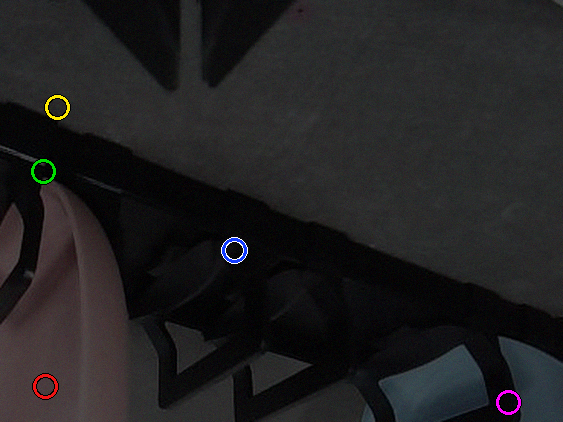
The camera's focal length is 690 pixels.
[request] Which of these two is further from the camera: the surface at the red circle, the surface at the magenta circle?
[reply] the surface at the magenta circle
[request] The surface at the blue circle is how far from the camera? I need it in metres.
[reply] around 0.337 meters
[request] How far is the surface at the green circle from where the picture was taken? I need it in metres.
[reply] around 0.286 meters
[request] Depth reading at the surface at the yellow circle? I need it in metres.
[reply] around 0.291 meters
